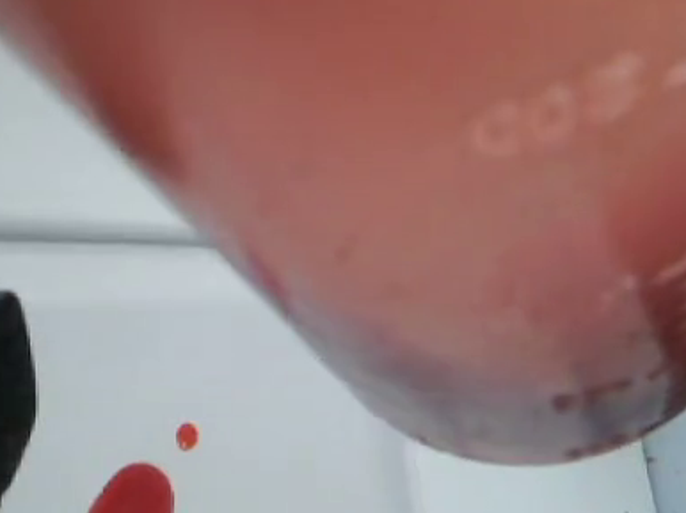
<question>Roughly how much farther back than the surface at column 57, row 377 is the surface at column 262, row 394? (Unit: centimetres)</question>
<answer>5.5</answer>
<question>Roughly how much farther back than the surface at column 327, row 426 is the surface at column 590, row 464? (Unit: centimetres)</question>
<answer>12.8</answer>
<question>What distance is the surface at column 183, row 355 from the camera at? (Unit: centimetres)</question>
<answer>32.6</answer>
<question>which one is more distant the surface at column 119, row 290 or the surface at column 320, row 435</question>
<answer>surface at column 320, row 435</answer>
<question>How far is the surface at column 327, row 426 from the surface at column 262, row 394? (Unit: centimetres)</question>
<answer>3.5</answer>
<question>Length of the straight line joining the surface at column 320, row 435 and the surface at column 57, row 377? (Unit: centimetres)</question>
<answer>11.4</answer>
